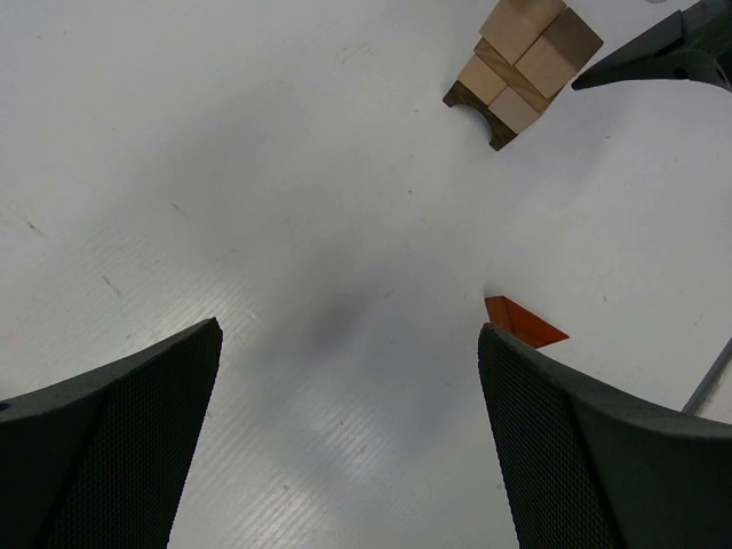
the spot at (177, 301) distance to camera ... 29.0 cm
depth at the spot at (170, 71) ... 30.5 cm
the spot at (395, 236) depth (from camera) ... 32.5 cm
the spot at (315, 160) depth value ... 31.9 cm
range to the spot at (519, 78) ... 28.0 cm
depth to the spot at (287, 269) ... 30.7 cm
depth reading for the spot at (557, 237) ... 35.2 cm
